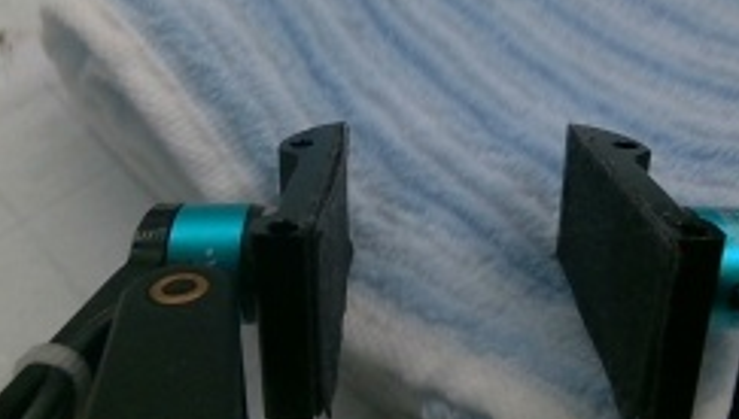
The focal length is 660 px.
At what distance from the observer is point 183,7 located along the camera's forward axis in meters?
0.100

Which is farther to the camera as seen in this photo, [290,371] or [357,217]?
[357,217]

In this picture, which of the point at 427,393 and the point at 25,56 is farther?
the point at 25,56

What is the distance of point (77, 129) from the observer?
0.129 metres

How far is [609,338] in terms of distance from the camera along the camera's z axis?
8.5 cm

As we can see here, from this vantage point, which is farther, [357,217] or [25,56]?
[25,56]

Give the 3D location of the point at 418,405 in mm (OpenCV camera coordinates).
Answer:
(6, 25, 89)

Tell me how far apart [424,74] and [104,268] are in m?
0.068

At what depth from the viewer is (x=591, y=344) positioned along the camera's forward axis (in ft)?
0.303

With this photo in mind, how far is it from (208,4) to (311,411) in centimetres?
6.4

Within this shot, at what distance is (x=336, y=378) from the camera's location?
8.5 cm

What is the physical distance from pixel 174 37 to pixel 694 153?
0.095m

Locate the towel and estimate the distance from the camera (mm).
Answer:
(536,13), 155 mm

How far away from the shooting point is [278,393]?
0.252 feet

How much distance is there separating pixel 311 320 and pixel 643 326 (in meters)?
0.037

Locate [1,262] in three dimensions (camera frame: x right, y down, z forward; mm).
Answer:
(-62, 9, 114)

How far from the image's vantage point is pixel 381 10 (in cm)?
13.4

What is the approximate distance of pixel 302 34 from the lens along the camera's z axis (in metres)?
0.117
